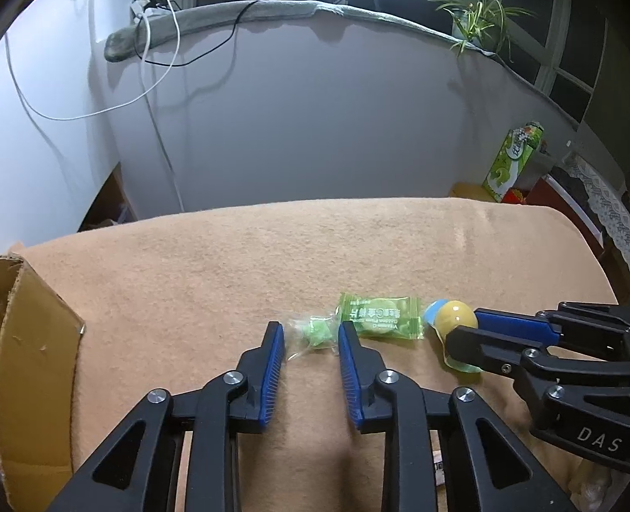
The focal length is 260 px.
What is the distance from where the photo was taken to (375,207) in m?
0.194

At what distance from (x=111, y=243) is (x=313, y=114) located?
1.569 ft

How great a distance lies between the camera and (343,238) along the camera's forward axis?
0.556 ft

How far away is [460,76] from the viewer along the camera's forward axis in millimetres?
431

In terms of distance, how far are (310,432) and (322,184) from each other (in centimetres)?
61.2

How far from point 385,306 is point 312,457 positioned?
0.286ft

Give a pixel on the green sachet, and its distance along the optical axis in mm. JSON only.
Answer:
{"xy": [378, 316], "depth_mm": 130}

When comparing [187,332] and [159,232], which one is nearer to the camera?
[187,332]

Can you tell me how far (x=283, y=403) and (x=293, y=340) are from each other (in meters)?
0.032

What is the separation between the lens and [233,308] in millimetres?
131

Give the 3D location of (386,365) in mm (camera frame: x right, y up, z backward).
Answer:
(37, -56, -119)

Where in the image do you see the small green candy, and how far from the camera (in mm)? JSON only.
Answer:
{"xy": [316, 331], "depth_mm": 123}

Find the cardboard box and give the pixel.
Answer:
[33,353]

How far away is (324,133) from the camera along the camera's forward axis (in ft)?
1.748

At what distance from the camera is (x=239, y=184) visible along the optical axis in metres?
0.598

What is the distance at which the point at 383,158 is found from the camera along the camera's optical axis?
61.0 cm

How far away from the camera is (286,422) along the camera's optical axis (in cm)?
9.8

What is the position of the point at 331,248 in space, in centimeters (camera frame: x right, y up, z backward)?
(1.0, 0.5, -16.4)

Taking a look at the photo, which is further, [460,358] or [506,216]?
[506,216]

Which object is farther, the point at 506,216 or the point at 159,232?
the point at 506,216
